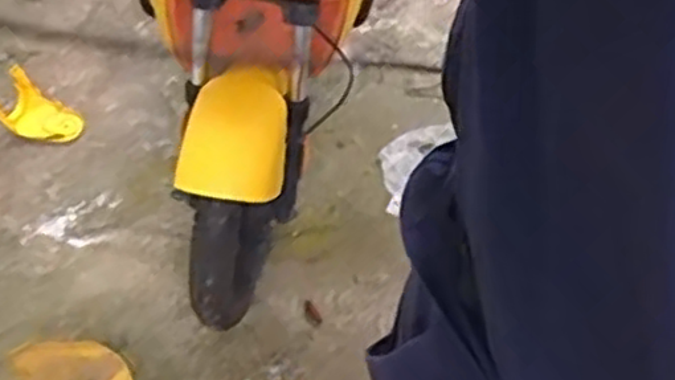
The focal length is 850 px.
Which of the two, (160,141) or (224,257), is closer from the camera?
(224,257)

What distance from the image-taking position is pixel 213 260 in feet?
3.87

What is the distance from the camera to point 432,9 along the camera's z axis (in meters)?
1.92

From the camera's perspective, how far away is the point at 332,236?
5.097ft

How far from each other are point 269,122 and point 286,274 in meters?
0.39

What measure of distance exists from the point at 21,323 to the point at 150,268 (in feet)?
0.80

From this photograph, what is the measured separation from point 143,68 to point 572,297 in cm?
169.4

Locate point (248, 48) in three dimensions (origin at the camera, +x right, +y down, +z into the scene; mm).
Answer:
(-144, -227, 1370)

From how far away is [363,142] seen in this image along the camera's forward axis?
1711 millimetres

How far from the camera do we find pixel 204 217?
119.9cm

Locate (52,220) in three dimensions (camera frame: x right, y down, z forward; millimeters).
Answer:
(-551, 59, 1631)

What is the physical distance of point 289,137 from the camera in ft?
4.10

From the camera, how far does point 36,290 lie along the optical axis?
1.54 meters

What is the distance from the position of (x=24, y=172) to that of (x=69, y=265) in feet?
0.84

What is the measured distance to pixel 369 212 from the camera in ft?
5.18

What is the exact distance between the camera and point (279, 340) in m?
1.47

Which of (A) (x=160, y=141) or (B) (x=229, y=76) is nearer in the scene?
(B) (x=229, y=76)

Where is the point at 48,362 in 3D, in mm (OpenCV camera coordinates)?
(-478, 284, 1391)

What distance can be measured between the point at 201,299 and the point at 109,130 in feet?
2.22

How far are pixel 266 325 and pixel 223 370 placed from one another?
0.11 m
